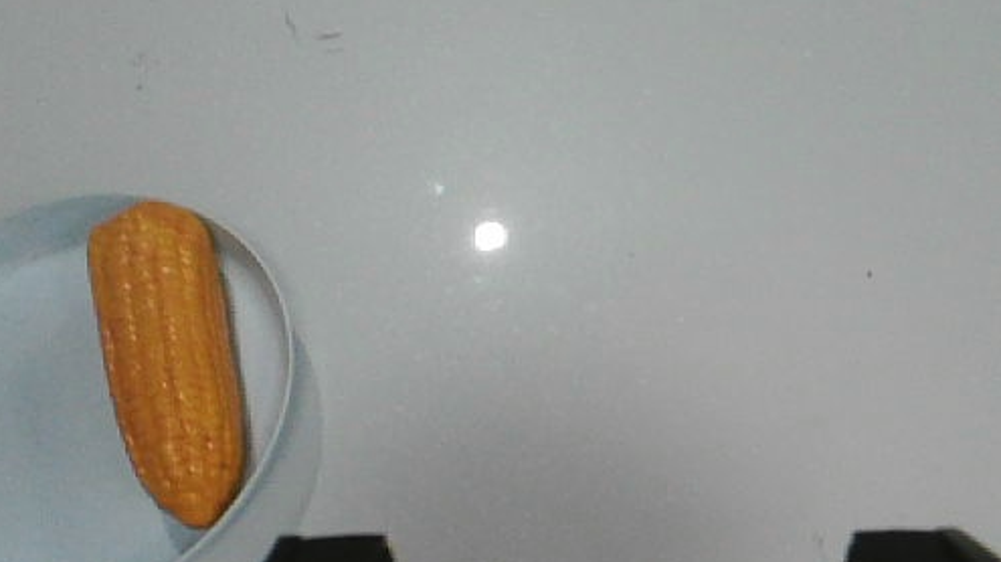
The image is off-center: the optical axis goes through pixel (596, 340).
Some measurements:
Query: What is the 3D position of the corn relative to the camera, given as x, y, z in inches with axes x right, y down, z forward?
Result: (-6.6, -1.0, 15.0)
